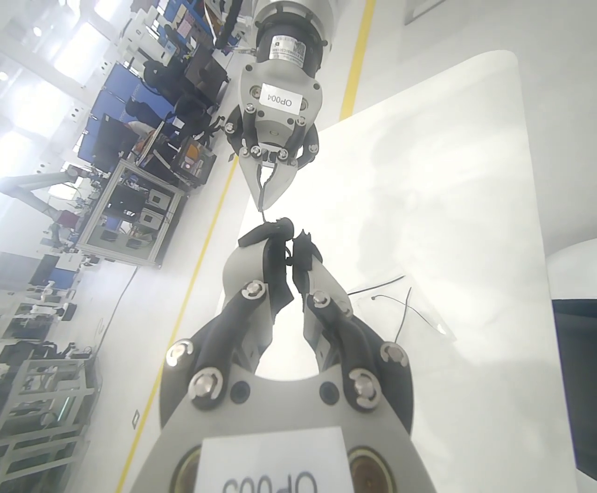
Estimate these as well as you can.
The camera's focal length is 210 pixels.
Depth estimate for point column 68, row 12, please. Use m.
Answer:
about 3.72 m
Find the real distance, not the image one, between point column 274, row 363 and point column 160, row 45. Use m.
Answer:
about 5.03 m
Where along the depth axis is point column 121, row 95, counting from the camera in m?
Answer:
about 3.62 m
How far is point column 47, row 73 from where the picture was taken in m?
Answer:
about 3.73 m
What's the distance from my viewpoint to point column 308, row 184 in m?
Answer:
about 0.50 m
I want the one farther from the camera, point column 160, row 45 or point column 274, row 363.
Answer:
point column 160, row 45
